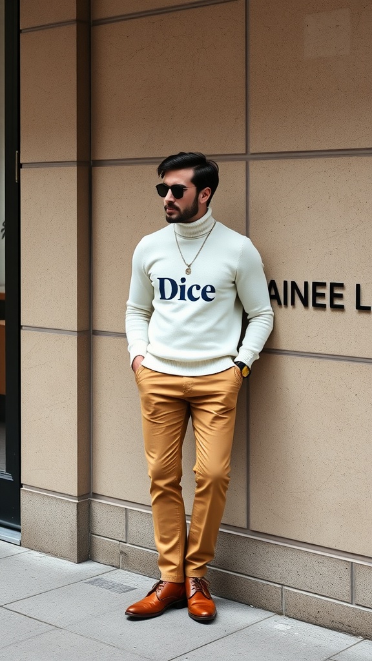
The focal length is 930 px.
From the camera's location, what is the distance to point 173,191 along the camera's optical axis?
4680 millimetres

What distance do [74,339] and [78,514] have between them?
1078mm

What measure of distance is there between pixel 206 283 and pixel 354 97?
1.15 m

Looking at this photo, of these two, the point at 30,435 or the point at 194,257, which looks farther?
the point at 30,435

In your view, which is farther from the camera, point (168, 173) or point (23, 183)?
point (23, 183)

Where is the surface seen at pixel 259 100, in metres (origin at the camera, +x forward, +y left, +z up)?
(4.79, -0.38, 1.19)

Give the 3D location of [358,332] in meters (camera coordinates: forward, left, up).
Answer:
(4.50, -0.83, -0.01)

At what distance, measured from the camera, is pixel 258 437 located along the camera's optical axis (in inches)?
195

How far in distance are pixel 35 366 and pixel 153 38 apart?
84.2 inches

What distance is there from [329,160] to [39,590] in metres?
2.86

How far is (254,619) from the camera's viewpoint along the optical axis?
4805mm

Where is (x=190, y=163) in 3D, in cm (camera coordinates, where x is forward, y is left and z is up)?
(472, -2, 85)

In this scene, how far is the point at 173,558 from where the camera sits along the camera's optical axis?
4891mm

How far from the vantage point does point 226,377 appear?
4.70 m

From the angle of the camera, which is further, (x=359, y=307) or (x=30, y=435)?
(x=30, y=435)

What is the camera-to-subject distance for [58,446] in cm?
580

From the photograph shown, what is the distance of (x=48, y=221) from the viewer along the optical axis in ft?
18.8

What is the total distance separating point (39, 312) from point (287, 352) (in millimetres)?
1805

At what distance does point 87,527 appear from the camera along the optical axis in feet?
18.9

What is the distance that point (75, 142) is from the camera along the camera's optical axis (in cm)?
554

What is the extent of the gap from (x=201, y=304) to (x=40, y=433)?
1.76 meters
